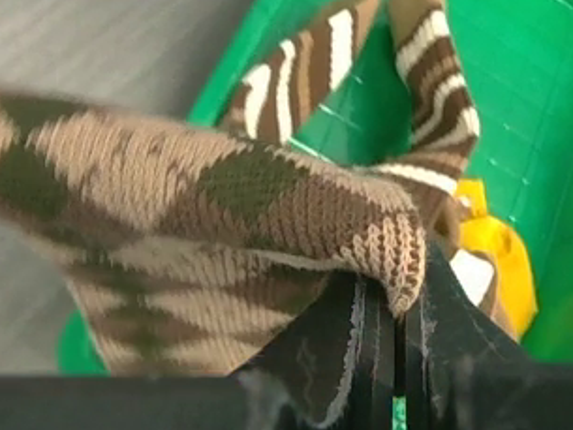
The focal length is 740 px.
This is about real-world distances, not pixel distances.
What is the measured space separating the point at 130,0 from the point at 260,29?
8.9 cm

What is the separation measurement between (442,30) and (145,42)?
0.157 metres

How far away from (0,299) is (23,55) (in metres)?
0.118

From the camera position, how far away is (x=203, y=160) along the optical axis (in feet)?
0.386

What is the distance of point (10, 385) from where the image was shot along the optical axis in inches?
1.45

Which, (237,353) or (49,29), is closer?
(237,353)

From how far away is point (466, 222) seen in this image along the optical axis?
0.416 m

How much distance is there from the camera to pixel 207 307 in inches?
6.19

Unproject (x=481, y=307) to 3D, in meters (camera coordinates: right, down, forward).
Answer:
(0.095, 0.045, 0.354)

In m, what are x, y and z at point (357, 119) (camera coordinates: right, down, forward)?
(0.042, -0.055, 0.424)

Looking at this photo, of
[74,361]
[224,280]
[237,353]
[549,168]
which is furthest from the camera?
[549,168]

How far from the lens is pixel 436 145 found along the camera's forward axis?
0.372 metres

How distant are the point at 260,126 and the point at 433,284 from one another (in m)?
0.268

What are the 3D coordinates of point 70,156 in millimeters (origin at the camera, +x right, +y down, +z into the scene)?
(-34, -10, 127)

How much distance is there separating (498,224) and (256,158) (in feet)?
1.108

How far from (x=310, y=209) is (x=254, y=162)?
1.3 centimetres

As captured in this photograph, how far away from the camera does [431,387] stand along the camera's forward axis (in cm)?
7.3

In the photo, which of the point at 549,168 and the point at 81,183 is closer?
the point at 81,183

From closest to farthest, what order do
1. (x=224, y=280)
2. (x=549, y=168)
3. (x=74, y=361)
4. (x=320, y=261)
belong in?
(x=320, y=261) < (x=224, y=280) < (x=74, y=361) < (x=549, y=168)

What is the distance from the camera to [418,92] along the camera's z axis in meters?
0.396

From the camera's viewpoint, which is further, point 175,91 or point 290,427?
point 175,91

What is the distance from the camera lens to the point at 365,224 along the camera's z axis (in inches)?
4.08

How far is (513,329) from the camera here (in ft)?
1.368
